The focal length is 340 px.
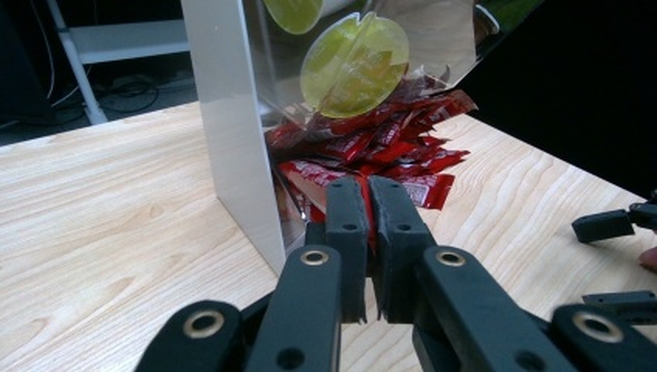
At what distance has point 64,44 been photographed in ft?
4.272

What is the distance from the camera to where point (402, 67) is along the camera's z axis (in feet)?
0.533

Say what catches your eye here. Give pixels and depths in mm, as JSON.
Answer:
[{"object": "red packet", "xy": [425, 189], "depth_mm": 199}]

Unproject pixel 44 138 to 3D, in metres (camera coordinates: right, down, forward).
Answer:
(-0.303, -0.051, 0.355)

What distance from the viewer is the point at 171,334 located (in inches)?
2.06

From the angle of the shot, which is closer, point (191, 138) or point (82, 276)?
point (82, 276)

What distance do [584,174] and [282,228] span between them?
1.239 ft

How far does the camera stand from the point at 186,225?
0.922 ft

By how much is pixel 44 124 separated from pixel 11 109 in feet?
0.592

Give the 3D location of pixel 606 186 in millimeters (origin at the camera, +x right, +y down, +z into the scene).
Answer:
(313, 0, 376)

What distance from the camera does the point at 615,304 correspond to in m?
0.223

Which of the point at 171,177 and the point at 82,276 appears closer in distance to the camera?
the point at 82,276

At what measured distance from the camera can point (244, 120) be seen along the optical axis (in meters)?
0.196

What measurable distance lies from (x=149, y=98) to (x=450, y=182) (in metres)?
1.863

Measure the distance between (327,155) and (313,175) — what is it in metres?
0.032

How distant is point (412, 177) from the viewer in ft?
0.680

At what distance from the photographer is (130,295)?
0.229m

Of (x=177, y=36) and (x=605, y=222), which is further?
(x=177, y=36)
